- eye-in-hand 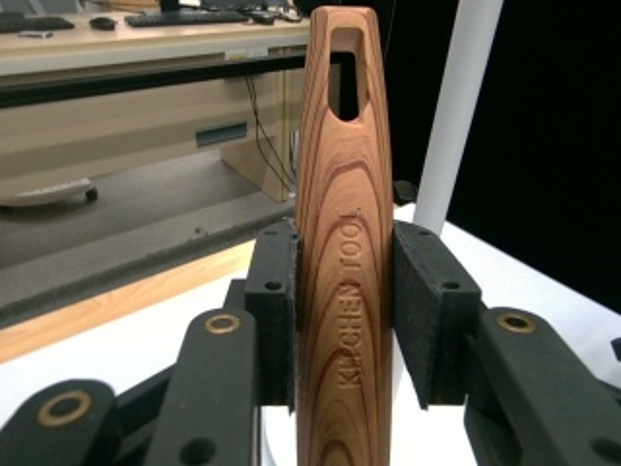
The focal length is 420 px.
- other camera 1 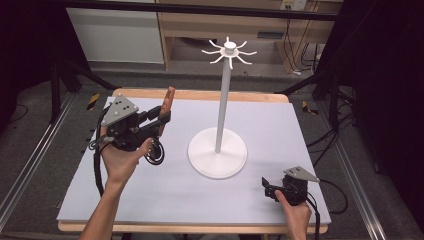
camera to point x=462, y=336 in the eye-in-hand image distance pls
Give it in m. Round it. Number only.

0.08

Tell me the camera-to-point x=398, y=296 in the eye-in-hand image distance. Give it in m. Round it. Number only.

0.10

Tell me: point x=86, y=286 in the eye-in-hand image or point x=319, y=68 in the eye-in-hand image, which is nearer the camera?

point x=319, y=68 in the eye-in-hand image

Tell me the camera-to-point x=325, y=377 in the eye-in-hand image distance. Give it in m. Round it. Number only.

0.09

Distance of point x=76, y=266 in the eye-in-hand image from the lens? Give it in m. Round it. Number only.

1.53

